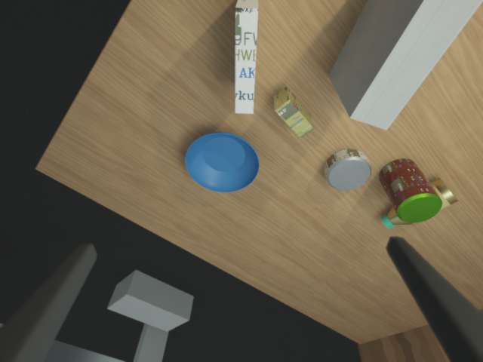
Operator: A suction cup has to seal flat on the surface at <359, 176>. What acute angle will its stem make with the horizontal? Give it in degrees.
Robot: 90 degrees
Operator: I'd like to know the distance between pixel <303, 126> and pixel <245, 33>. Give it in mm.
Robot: 183 mm
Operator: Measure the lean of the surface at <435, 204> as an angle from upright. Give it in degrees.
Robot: 89 degrees
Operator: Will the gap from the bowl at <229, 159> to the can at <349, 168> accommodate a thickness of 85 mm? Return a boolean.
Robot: true
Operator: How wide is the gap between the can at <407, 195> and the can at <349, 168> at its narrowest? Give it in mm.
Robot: 31 mm
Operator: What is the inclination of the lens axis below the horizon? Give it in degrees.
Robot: 50 degrees
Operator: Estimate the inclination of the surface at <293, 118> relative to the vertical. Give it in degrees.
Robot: 90 degrees
